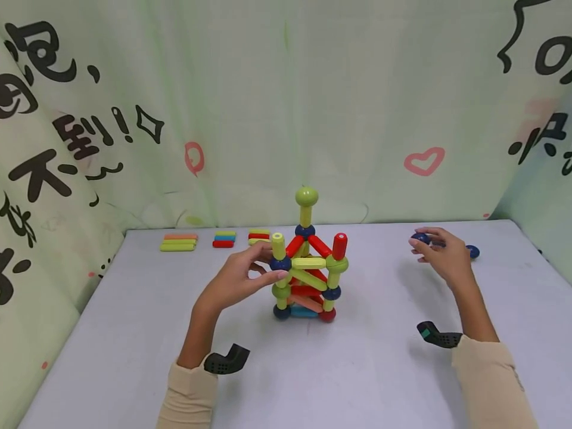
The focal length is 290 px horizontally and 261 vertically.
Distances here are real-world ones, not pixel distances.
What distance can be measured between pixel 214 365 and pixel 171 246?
15.47 inches

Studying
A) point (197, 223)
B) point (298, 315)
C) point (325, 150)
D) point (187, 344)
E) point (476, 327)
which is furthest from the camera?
point (197, 223)

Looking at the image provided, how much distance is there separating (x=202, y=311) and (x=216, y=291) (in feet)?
0.12

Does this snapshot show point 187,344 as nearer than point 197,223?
Yes

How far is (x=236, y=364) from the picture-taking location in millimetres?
397

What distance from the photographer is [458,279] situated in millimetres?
486

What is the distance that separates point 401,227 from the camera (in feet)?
2.61

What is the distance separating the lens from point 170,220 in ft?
2.45

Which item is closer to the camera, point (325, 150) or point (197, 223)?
point (325, 150)

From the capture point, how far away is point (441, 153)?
0.66m

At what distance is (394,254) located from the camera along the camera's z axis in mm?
704

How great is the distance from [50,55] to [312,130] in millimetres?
511

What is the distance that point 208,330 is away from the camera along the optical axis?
402mm

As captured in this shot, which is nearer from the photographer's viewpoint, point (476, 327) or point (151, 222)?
point (476, 327)

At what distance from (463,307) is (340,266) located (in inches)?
8.08

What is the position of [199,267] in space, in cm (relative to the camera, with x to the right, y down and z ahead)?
(-21.4, 14.5, 69.9)

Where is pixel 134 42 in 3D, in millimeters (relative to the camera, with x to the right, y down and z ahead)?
(-254, -320, 464)

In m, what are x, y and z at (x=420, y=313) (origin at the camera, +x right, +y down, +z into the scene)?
(0.253, 0.209, 0.578)

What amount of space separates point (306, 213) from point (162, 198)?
41.3cm

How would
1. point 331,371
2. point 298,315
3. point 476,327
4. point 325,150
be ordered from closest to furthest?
point 476,327 → point 331,371 → point 298,315 → point 325,150

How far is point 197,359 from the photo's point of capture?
1.267 ft

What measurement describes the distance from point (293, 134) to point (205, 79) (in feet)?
0.69

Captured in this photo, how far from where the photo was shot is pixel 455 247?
520mm
